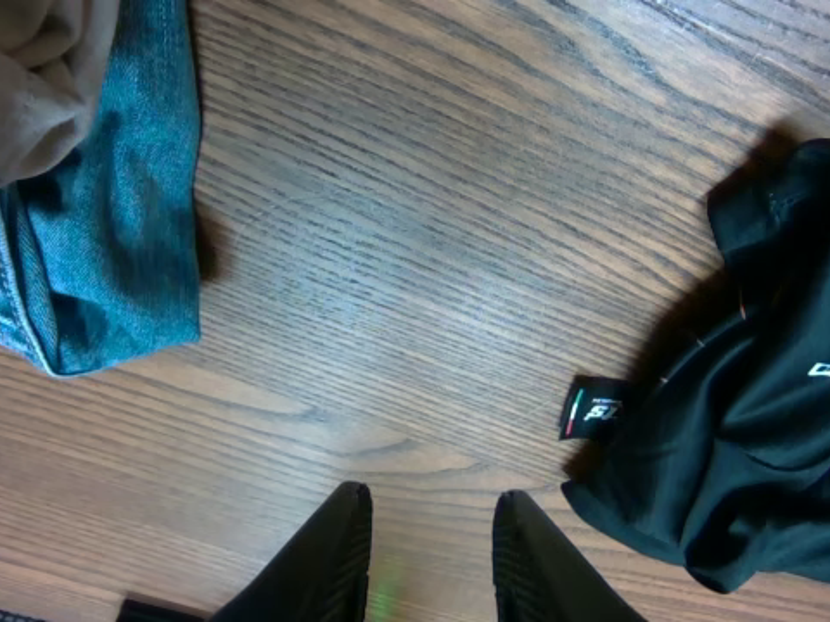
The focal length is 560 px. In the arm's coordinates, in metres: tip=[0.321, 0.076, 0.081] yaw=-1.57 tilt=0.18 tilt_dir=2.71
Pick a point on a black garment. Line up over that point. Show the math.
Black garment: pixel (798, 463)
Going straight down, the gripper lands at: (456, 253)
Gap right in the image ≈ 0.103 m
Gap up in the image ≈ -0.046 m
Image right, in the arm's axes = (cos(yaw), sin(yaw)) = (cos(-1.57), sin(-1.57)) = (0.001, -1.000)
Image up, in the arm's axes = (-sin(yaw), cos(yaw)) = (1.000, 0.001)
Move = gap right × image right + gap up × image up = 0.103 × (0.001, -1.000) + (-0.046) × (1.000, 0.001) = (-0.046, -0.103) m
New position = tip + move = (0.321, 0.076) + (-0.046, -0.103) = (0.275, -0.027) m
Distance to move = √((-0.046)² + (-0.103)²) = 0.113 m
Lined up to begin with (within 0.02 m)? 0.113 ≥ 0.02, so no
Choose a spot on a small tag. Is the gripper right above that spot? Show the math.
Small tag: pixel (593, 412)
Going straight down, the gripper lands at: (456, 253)
Gap right in the image ≈ 0.051 m
Gap up in the image ≈ -0.062 m
Image right, in the arm's axes = (cos(yaw), sin(yaw)) = (cos(-1.57), sin(-1.57)) = (0.001, -1.000)
Image up, in the arm's axes = (-sin(yaw), cos(yaw)) = (1.000, 0.001)
Move = gap right × image right + gap up × image up = 0.051 × (0.001, -1.000) + (-0.062) × (1.000, 0.001) = (-0.062, -0.051) m
New position = tip + move = (0.321, 0.076) + (-0.062, -0.051) = (0.259, 0.025) m
Distance to move = √((-0.062)² + (-0.051)²) = 0.080 m
Lined up (within 0.02 m)? 0.080 ≥ 0.02, so no
